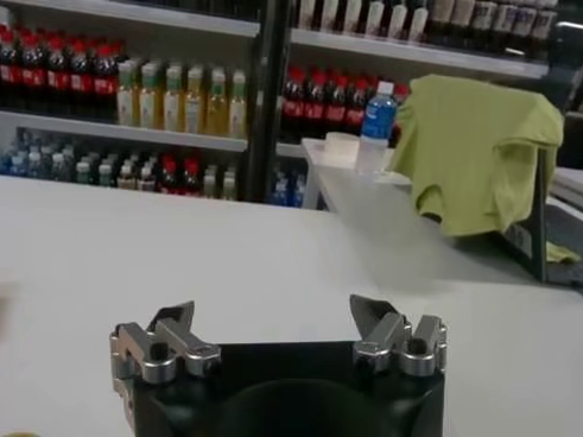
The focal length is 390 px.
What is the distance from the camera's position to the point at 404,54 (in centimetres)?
125.3

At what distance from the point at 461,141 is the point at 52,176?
126.5cm

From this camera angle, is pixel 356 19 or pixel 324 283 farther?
pixel 356 19

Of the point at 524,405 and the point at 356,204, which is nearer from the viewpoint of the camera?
the point at 524,405

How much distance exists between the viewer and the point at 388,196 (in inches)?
31.61

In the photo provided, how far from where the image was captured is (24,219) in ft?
1.544

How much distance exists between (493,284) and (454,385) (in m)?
0.226

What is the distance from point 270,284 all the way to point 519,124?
32.5cm

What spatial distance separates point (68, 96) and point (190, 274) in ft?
3.515

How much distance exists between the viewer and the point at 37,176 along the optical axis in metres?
1.246

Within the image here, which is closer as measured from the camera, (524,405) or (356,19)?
(524,405)

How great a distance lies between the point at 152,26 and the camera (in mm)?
1391

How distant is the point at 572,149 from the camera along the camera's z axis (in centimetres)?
237.4

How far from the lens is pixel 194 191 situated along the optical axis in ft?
4.433

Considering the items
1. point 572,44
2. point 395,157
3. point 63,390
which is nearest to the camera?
point 63,390

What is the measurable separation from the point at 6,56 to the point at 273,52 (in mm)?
813

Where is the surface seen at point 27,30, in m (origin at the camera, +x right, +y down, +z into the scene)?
(-0.843, -0.601, 1.179)

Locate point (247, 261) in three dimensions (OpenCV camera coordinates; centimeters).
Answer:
(-5.4, 5.3, 47.0)

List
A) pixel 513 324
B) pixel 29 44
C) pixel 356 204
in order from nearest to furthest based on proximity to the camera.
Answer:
pixel 513 324
pixel 356 204
pixel 29 44

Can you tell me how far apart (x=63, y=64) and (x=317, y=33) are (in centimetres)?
78.5

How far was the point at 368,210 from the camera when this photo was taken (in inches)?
27.78

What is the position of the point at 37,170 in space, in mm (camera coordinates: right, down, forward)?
(-847, -160, 1234)

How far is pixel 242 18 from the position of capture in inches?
47.24
